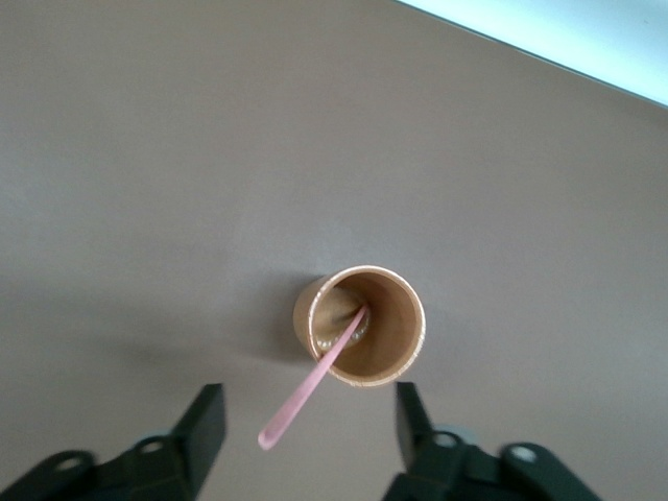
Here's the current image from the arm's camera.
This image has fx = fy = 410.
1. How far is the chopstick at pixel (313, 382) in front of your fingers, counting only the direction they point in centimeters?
5.7
